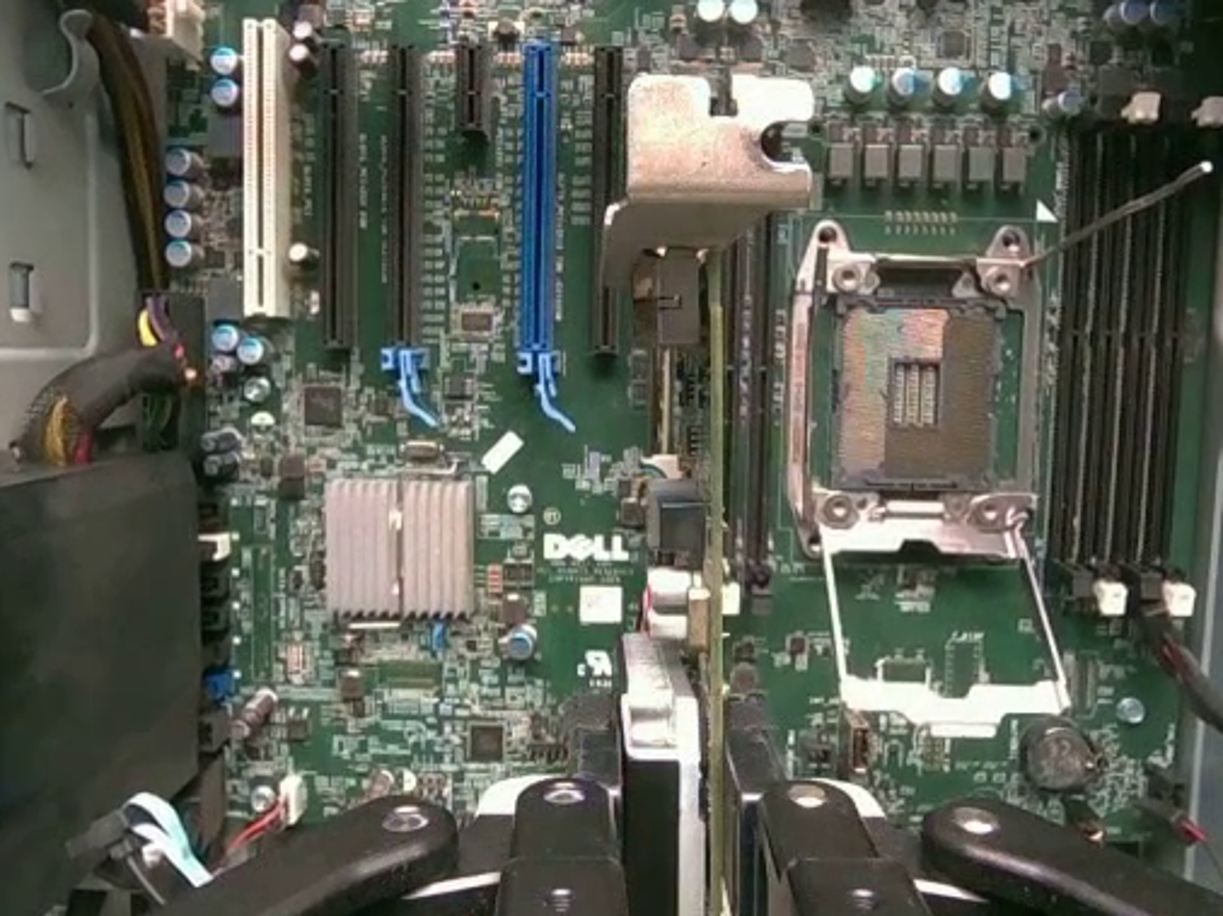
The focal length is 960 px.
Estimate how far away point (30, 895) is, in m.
0.202
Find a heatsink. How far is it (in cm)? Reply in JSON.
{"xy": [397, 532], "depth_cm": 29.3}
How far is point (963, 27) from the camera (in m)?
0.285
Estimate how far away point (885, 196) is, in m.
0.289
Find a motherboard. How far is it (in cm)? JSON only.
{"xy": [472, 441], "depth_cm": 29.5}
